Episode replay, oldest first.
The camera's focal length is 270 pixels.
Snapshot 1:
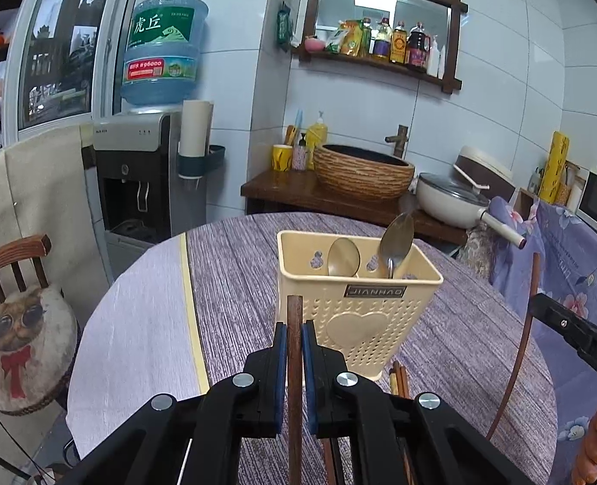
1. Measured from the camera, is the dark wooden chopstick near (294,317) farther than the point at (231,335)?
no
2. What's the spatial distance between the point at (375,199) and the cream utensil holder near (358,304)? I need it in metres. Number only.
0.720
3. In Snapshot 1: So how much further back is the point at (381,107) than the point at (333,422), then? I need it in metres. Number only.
0.992
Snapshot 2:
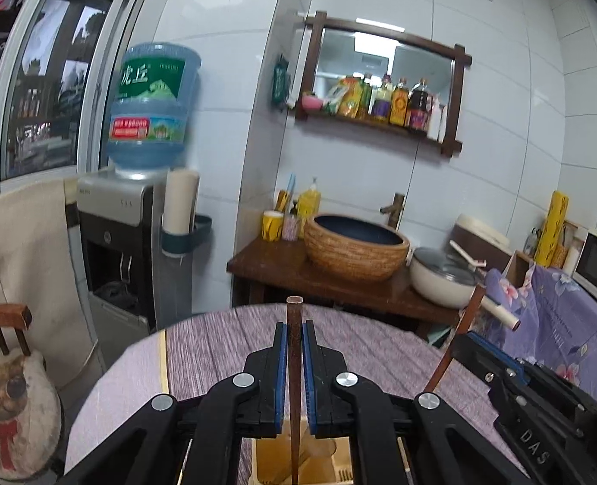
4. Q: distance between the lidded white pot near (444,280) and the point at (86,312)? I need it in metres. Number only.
1.249
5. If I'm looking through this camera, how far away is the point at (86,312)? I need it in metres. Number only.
0.732
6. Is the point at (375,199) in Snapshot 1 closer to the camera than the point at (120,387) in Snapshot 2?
no
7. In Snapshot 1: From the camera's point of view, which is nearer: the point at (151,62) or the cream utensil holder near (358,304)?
cream utensil holder near (358,304)
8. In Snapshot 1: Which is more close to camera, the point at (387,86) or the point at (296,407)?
point at (296,407)
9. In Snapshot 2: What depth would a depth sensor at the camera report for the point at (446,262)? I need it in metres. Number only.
0.805
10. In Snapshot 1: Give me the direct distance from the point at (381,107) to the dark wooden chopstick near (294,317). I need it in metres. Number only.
1.199
